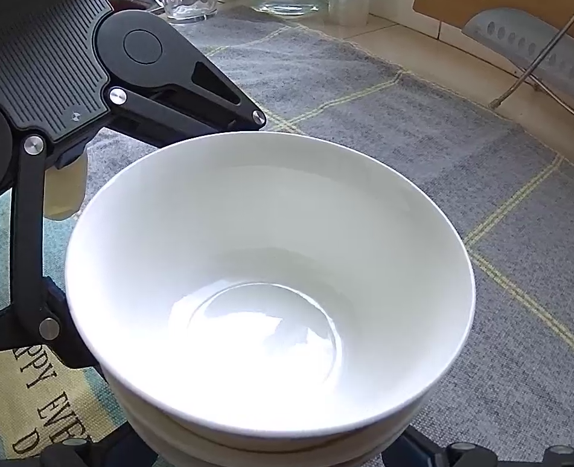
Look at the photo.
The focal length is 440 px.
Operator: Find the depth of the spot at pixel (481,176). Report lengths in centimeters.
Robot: approx. 28.8 centimeters
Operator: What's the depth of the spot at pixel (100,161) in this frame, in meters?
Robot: approx. 0.301 meters
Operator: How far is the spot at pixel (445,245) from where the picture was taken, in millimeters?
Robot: approx. 123 millimeters
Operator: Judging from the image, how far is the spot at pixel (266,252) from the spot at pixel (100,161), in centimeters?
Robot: approx. 20.4 centimeters
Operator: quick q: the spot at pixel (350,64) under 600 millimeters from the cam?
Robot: yes
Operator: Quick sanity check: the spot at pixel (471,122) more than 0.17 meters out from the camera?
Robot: yes
